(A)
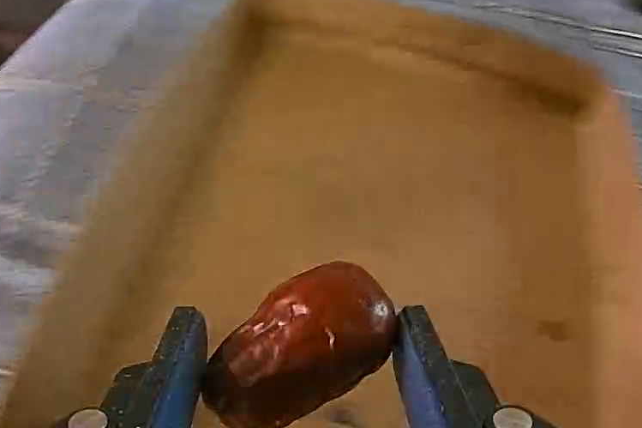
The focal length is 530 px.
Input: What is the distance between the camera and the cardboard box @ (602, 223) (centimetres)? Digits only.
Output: 21.8
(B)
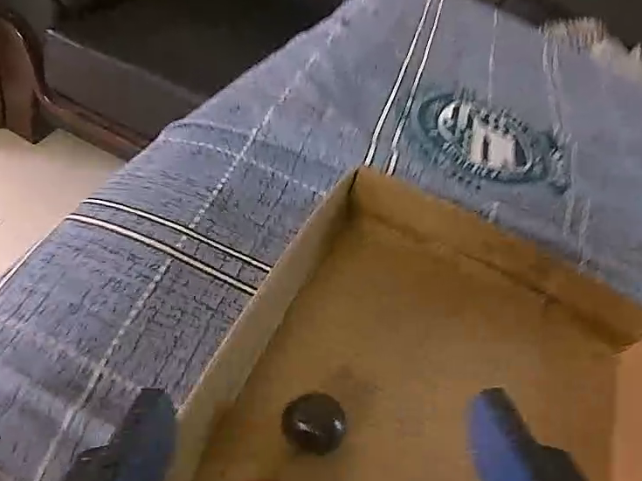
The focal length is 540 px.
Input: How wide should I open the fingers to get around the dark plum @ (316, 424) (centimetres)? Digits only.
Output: 2.6
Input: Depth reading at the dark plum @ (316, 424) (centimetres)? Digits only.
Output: 20.3
